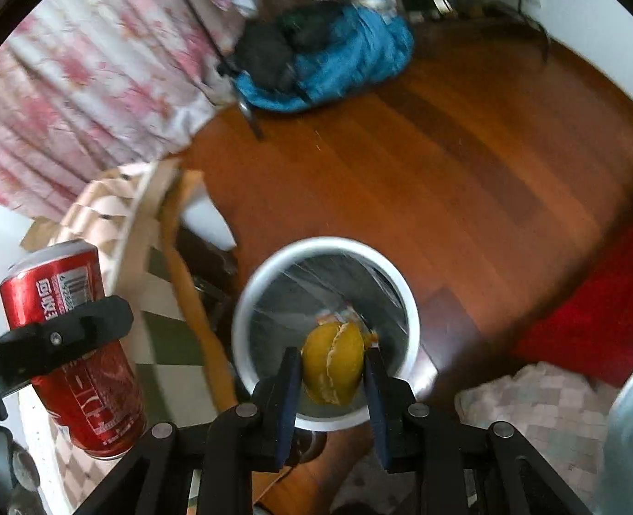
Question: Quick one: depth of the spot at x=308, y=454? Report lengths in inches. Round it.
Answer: 19

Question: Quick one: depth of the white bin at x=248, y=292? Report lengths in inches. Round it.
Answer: 15

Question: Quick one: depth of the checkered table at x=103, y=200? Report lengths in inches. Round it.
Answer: 14

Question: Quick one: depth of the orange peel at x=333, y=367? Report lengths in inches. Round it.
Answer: 4

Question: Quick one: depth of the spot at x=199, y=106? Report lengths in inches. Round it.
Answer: 40

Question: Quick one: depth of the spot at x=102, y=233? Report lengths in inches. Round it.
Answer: 12

